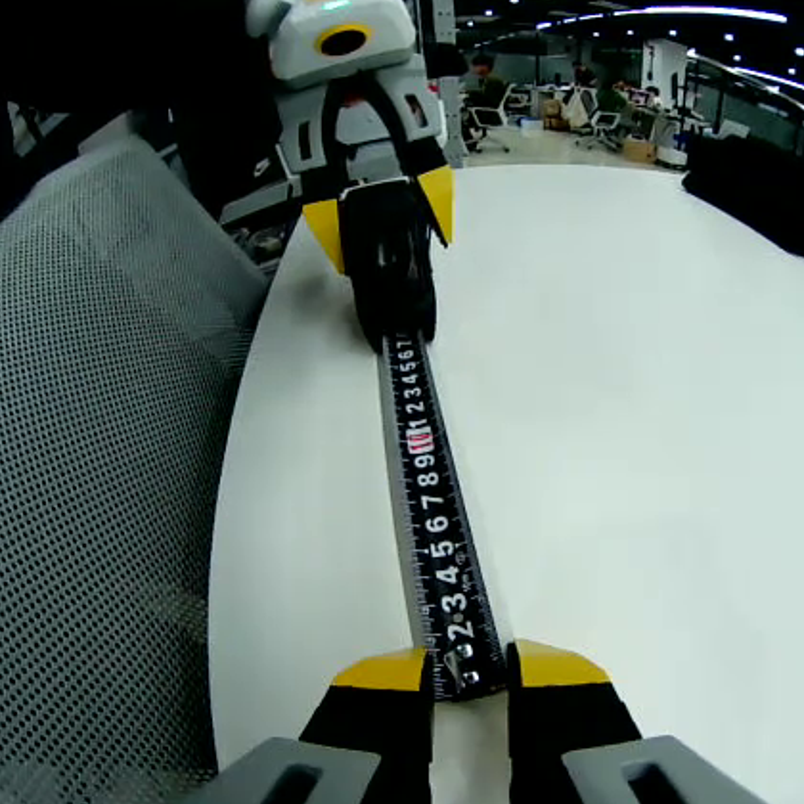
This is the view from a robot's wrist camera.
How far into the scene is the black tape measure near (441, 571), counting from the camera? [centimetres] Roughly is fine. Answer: About 14 cm.
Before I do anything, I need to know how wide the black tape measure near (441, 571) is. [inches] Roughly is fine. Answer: About 1 in.
